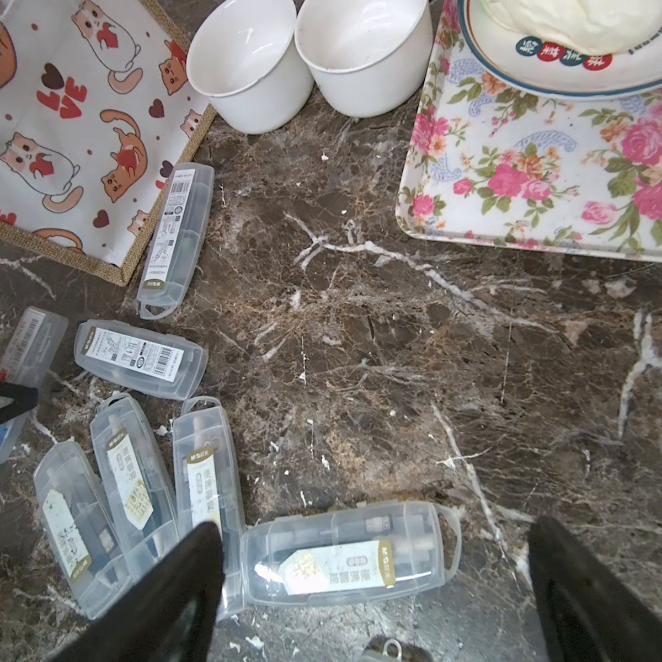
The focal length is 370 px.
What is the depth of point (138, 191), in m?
0.344
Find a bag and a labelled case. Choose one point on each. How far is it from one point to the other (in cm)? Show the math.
Bag: at (77, 113), depth ~ 28.6 cm
Labelled case: at (132, 470), depth ~ 28.1 cm
Offset in the image plane ~ 25.8 cm
Depth offset = 28.6 - 28.1 = 0.5 cm
Distance = sqrt(offset in the image plane**2 + depth offset**2) = sqrt(25.8**2 + 0.5**2) = 25.8 cm
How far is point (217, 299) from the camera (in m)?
0.321
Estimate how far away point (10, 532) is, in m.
0.324
